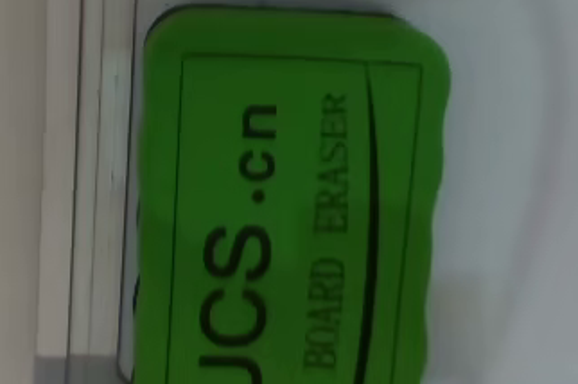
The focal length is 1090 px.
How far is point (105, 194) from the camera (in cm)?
22.8
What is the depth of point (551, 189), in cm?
24.1
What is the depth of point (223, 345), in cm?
20.8
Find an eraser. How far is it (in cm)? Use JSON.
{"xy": [279, 288], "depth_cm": 20.7}
